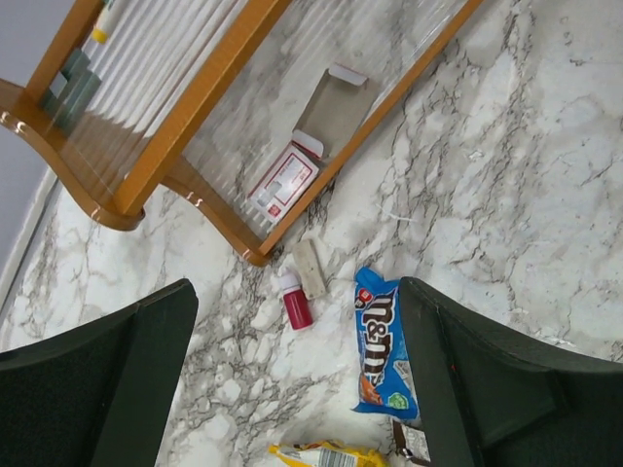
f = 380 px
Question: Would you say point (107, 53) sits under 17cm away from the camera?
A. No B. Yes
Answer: A. No

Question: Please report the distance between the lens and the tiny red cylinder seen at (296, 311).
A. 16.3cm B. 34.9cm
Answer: B. 34.9cm

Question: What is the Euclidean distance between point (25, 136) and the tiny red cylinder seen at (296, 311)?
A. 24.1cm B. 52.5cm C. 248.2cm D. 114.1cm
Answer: A. 24.1cm

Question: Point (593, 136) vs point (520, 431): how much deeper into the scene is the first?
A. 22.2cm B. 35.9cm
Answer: A. 22.2cm

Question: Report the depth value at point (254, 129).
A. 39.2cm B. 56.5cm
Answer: A. 39.2cm

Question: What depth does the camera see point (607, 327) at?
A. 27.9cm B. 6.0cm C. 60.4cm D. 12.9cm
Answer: A. 27.9cm

